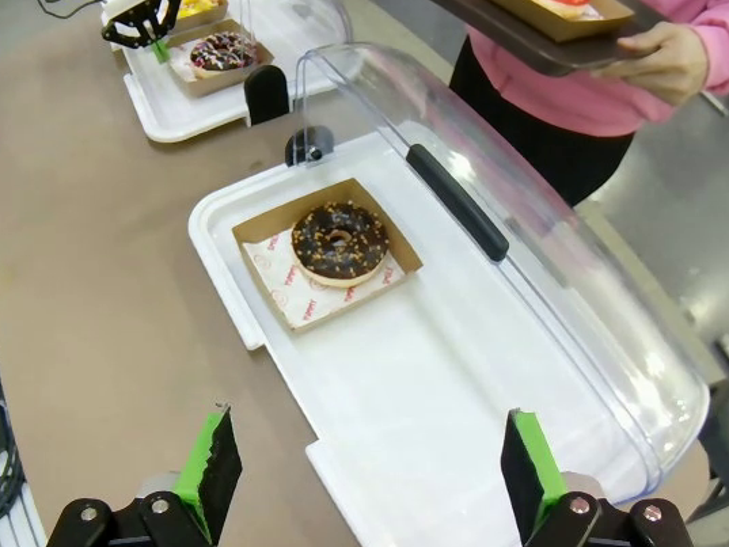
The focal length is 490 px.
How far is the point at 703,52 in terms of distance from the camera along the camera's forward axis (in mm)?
351

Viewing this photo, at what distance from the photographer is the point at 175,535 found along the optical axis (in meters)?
0.08

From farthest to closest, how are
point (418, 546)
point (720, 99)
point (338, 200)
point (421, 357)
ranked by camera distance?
1. point (720, 99)
2. point (338, 200)
3. point (421, 357)
4. point (418, 546)

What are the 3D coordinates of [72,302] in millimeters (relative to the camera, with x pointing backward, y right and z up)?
(-453, -305, -28)

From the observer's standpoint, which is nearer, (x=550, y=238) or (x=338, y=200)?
(x=550, y=238)

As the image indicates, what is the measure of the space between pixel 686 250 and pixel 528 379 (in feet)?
5.78

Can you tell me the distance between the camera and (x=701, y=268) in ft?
5.56

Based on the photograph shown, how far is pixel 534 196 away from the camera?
13.10 inches

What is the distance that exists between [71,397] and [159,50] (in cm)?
49.8

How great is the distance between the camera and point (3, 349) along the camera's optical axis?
1.367 ft

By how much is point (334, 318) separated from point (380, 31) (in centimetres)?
223.1

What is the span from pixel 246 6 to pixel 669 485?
905 mm

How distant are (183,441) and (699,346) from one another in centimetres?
178.0

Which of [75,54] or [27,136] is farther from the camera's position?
[75,54]

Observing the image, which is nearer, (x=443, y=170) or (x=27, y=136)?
(x=443, y=170)

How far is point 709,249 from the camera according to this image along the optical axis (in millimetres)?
1752

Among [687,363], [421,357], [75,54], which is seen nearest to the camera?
[687,363]

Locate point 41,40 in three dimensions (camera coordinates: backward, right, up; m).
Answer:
(-0.715, -0.607, 0.447)

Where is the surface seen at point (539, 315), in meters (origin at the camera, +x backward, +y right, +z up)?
(-0.271, 0.101, -0.024)

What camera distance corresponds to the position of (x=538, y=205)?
1.068 ft

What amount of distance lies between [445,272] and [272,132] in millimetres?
281

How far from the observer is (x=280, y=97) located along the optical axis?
58.4 cm

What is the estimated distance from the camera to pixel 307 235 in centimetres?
47.7
